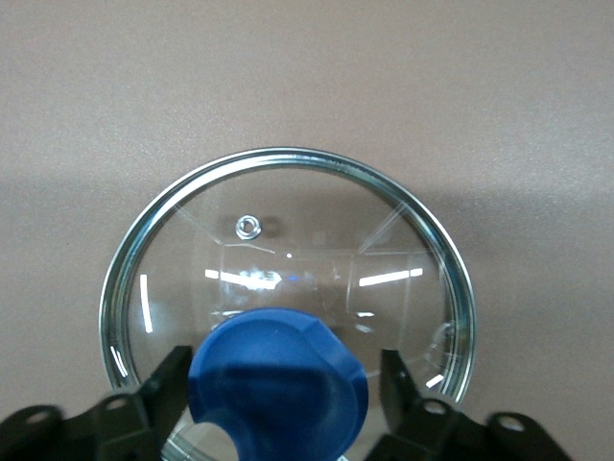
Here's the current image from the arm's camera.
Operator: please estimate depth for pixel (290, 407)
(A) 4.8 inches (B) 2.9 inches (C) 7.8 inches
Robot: (A)
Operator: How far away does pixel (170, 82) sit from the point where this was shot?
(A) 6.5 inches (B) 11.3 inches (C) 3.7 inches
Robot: (A)
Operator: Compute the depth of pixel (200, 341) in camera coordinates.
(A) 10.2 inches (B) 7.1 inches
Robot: (B)
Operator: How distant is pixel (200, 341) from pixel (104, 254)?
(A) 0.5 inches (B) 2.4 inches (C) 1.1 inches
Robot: (B)
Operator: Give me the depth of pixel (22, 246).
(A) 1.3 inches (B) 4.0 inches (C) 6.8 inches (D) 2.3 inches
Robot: (C)
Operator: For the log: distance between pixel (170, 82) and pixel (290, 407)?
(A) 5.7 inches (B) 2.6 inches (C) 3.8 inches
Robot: (A)
